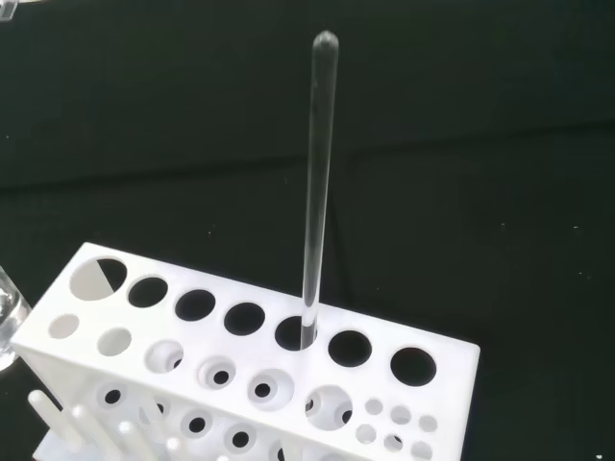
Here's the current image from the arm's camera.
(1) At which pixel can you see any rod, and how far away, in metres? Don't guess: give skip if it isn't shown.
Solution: (317, 192), 0.223 m
